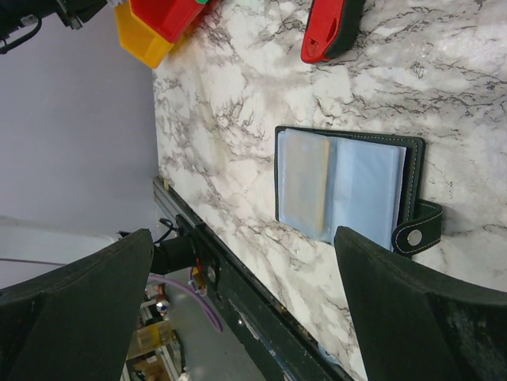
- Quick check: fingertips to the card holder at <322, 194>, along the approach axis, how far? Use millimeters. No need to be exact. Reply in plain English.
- The fingertips would draw level with the card holder at <322, 194> after a forward move of 93 mm.
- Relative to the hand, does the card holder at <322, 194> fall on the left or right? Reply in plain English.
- To center on the card holder at <322, 194>, the arm must translate right.
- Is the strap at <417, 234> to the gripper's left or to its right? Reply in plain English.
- Measured against the claw, the strap at <417, 234> lies right.
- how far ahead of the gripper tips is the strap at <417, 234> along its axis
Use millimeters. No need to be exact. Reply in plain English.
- In the gripper's forward direction, the gap from the tips to the strap at <417, 234> measures 15 mm.
